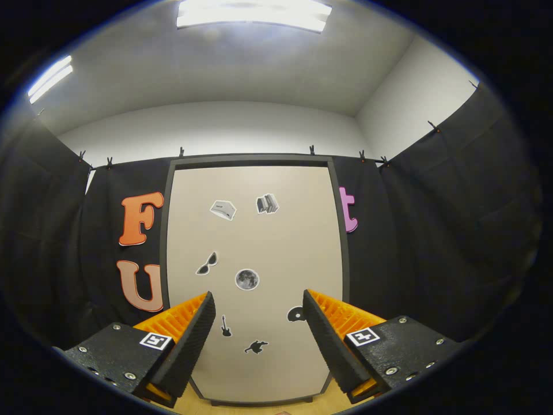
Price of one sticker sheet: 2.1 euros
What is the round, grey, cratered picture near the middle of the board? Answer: A picture of the moon
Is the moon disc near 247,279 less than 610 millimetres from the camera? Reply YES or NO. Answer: YES
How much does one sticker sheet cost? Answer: 2.1 euros
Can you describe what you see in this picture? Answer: Between my two orange-and-black gripper fingers is a pale, dark-framed board with small black-and-white cutout pictures on it, with black cloth and colourful letters around it and a white wall and ceiling lights above.
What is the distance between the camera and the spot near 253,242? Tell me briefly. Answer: 336 millimetres.
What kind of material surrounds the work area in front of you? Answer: Black curtains or cloth
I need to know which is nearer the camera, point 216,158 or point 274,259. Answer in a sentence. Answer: It looks like point 274,259 is nearer.
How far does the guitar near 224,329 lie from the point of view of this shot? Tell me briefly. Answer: Close to 276 millimetres.
